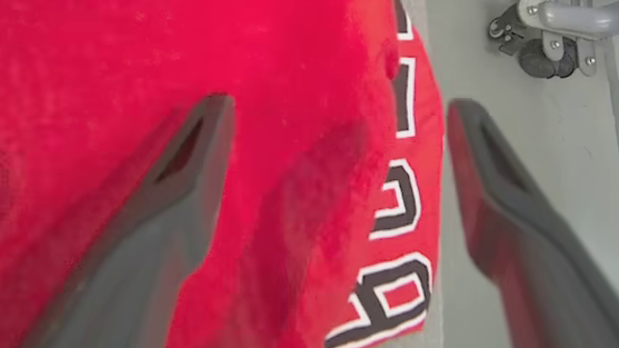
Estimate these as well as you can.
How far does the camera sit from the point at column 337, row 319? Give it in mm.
Roughly 162 mm.
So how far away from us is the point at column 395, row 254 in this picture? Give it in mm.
Roughly 174 mm.
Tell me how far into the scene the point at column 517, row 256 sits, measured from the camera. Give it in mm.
Roughly 75 mm.
